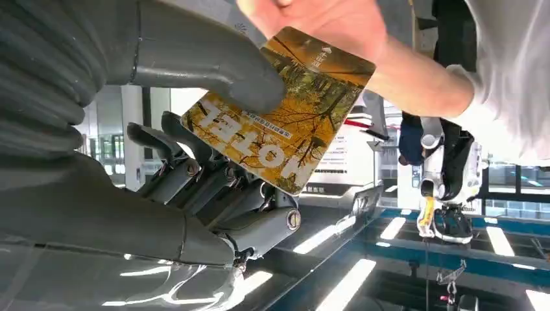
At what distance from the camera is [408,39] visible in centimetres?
295.9

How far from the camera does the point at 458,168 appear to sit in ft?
5.547

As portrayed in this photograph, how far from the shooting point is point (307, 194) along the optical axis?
8.000m
